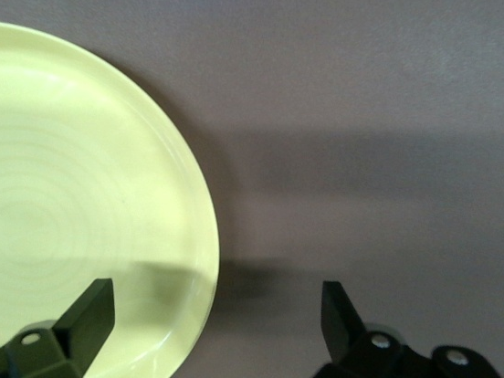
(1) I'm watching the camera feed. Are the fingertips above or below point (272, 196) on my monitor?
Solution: Below
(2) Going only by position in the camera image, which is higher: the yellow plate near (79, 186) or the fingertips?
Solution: The yellow plate near (79, 186)
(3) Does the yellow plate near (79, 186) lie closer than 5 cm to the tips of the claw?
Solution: No
